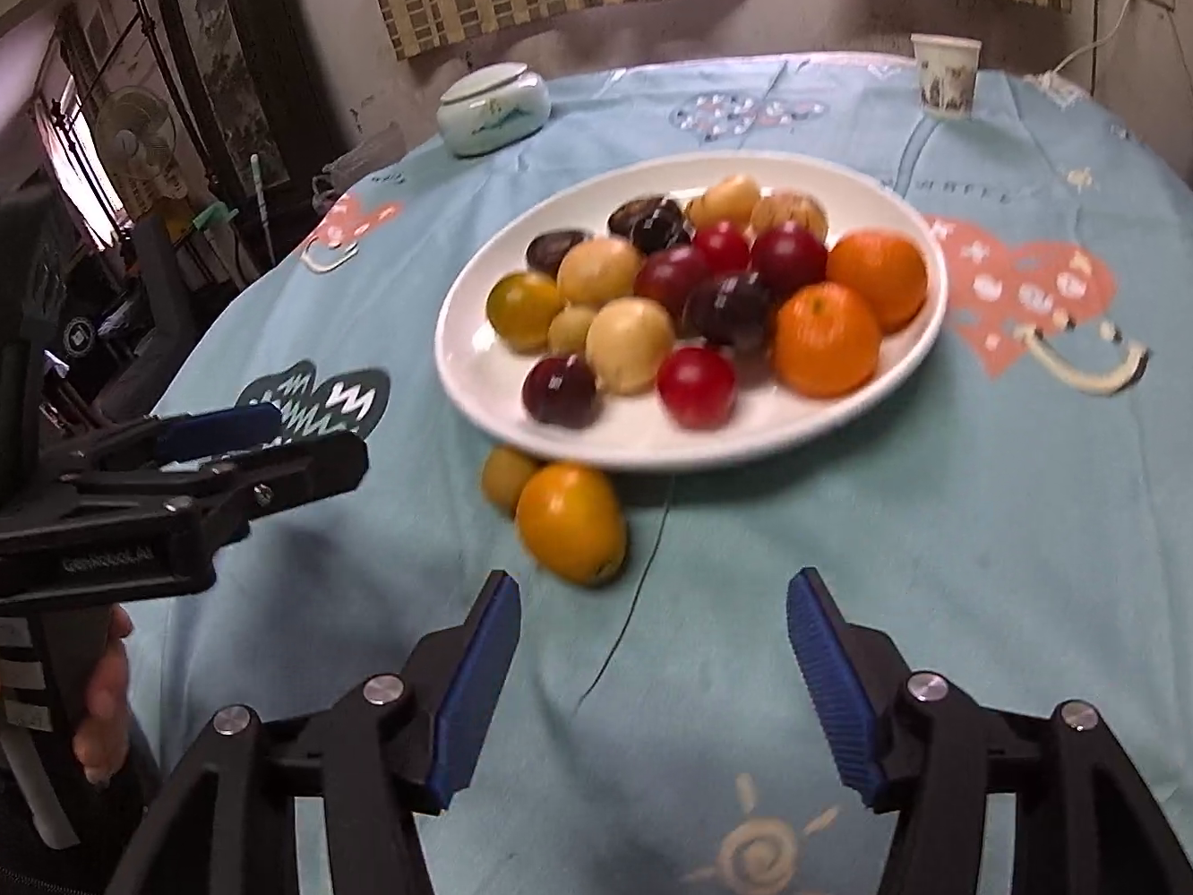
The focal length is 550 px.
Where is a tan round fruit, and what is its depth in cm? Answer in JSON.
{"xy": [630, 334], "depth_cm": 22.3}
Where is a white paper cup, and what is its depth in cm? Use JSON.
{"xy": [944, 59], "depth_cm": 37.1}
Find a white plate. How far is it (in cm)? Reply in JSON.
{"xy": [850, 201], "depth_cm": 28.3}
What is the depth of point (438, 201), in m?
0.47
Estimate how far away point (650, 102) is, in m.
0.54
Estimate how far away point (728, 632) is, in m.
0.17
